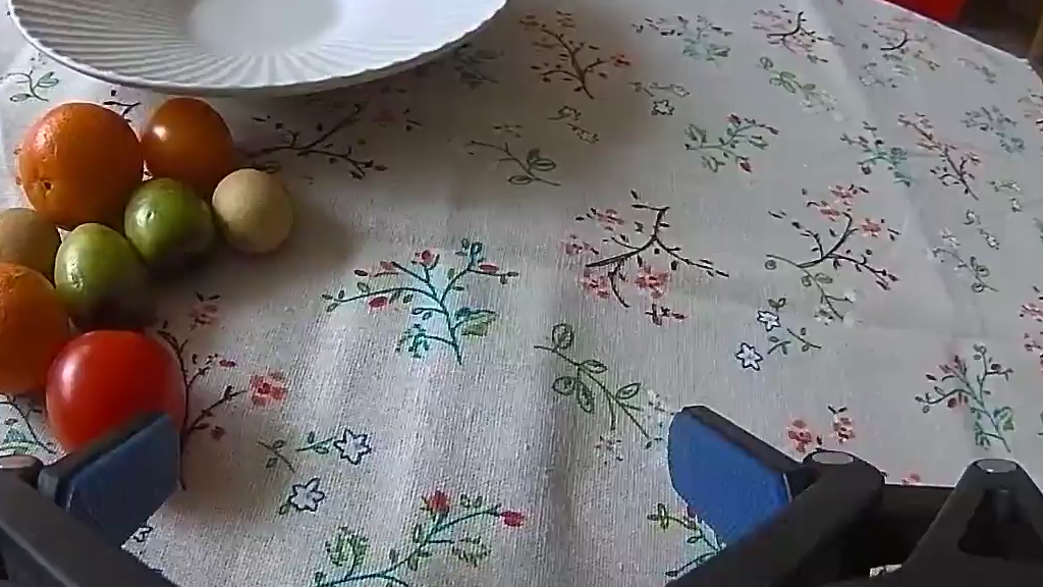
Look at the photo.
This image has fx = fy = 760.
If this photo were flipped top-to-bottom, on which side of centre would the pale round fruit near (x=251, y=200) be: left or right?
left
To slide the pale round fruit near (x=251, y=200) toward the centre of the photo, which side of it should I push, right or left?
left
